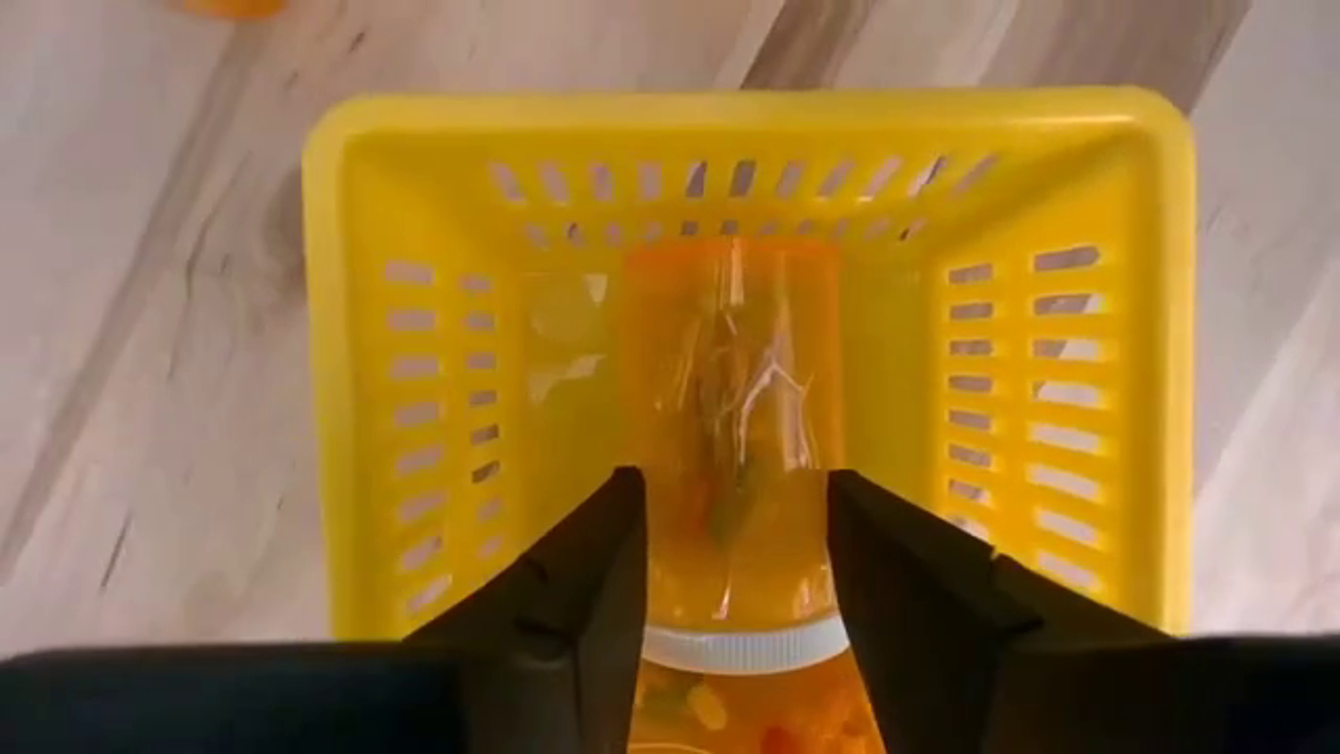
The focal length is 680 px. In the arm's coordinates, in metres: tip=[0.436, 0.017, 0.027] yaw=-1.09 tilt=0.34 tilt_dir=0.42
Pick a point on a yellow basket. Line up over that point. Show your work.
Yellow basket: at (997, 200)
Spot straight below the gripper: (743, 486)
Error right in the image ≈ 0.039 m
Error up in the image ≈ 0.047 m
Image right, in the arm's axes = (cos(yaw), sin(yaw)) = (cos(-1.09), sin(-1.09)) = (0.462, -0.887)
Image up, in the arm's axes = (-sin(yaw), cos(yaw)) = (0.887, 0.462)
Move = error right × image right + error up × image up = 0.039 × (0.462, -0.887) + 0.047 × (0.887, 0.462) = (0.060, -0.013) m
Target = tip + move = (0.436, 0.017) + (0.060, -0.013) = (0.496, 0.004) m
Distance to move = √(0.060² + (-0.013)²) = 0.061 m
Lined up before moving (within 0.02 m)? 0.061 ≥ 0.02, so no
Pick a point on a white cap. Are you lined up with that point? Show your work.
White cap: at (761, 652)
Spot straight below the gripper: (743, 486)
Error right in the image ≈ 0.003 m
Error up in the image ≈ -0.027 m
Image right, in the arm's axes = (cos(yaw), sin(yaw)) = (cos(-1.09), sin(-1.09)) = (0.462, -0.887)
Image up, in the arm's axes = (-sin(yaw), cos(yaw)) = (0.887, 0.462)
Move = error right × image right + error up × image up = 0.003 × (0.462, -0.887) + (-0.027) × (0.887, 0.462) = (-0.023, -0.015) m
Target = tip + move = (0.436, 0.017) + (-0.023, -0.015) = (0.413, 0.002) m
Distance to move = √((-0.023)² + (-0.015)²) = 0.027 m
Lined up (within 0.02 m)? 0.027 ≥ 0.02, so no
